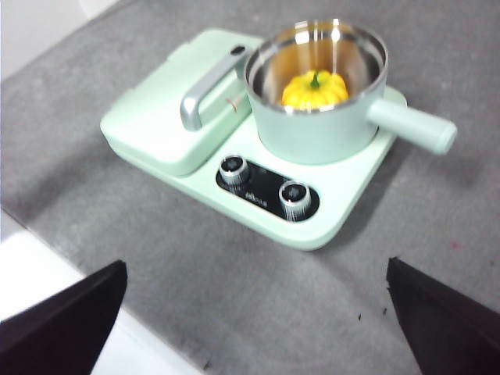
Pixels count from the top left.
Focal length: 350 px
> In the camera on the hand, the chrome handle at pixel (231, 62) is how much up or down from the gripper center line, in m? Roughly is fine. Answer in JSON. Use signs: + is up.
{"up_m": 0.06}
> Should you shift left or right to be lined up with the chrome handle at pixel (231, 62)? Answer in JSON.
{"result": "left"}
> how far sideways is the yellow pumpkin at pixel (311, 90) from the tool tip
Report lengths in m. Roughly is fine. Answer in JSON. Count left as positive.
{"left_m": -0.06}
